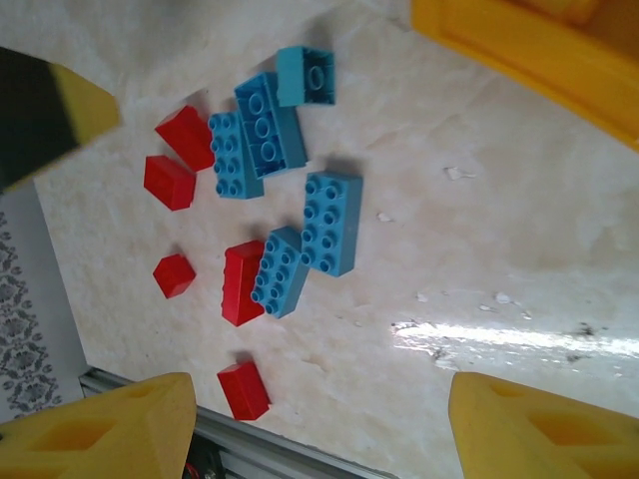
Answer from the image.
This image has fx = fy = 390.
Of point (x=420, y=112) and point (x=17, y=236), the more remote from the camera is point (x=17, y=236).
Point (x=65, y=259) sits 61.4 centimeters from the camera.
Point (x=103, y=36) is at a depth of 39.4 centimeters.
